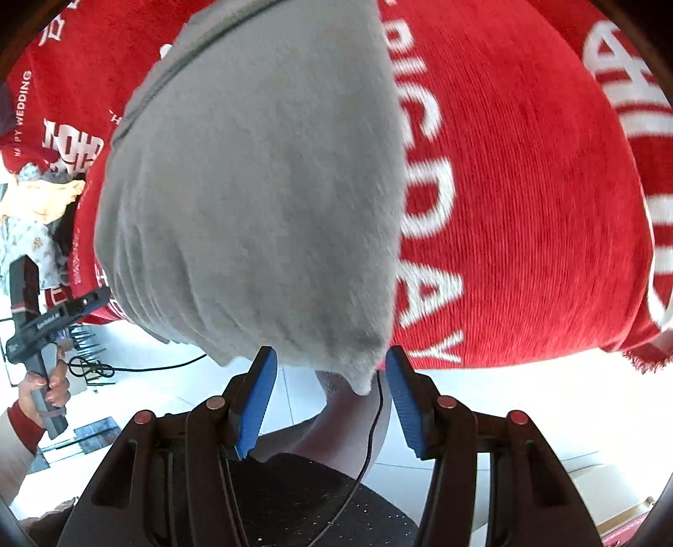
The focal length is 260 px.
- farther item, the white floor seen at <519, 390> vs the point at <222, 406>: the white floor seen at <519, 390>
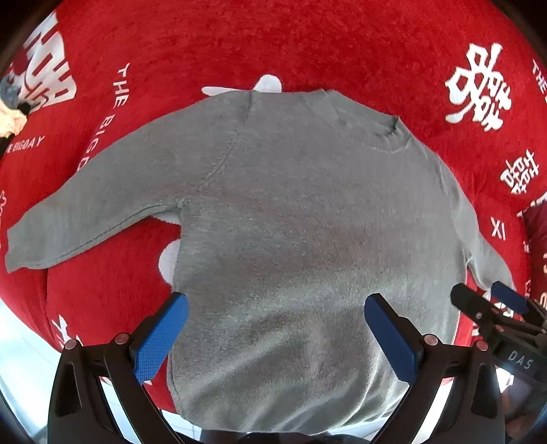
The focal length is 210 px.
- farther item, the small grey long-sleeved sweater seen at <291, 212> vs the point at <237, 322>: the small grey long-sleeved sweater seen at <291, 212>
